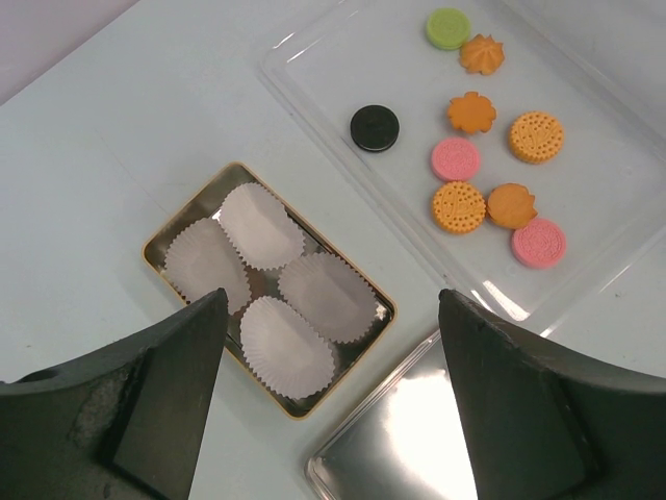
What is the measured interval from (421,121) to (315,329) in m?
0.225

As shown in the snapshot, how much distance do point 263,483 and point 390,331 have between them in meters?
0.161

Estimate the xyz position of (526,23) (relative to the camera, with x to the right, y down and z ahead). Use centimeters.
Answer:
(19.5, -23.6, 41.4)

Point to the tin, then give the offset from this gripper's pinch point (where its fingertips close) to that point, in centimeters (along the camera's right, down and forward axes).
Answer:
(167, 230), offset (-14.2, -3.7, 19.5)

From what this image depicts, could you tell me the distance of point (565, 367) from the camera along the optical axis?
0.257ft

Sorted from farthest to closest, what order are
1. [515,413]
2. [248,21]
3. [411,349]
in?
[248,21], [411,349], [515,413]

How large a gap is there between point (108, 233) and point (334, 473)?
0.300 m

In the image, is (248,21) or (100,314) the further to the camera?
(248,21)

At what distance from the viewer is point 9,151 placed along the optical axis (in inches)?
16.43

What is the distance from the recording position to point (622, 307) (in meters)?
0.342

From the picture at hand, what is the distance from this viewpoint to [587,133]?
381mm

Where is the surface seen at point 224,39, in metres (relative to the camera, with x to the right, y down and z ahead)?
(-0.120, -0.230, 0.433)

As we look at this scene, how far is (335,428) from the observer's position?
335mm

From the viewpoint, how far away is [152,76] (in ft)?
1.403

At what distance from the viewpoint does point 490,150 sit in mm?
383

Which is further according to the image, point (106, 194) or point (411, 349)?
point (106, 194)

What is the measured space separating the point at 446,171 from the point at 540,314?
0.149 m

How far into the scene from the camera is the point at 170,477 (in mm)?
99
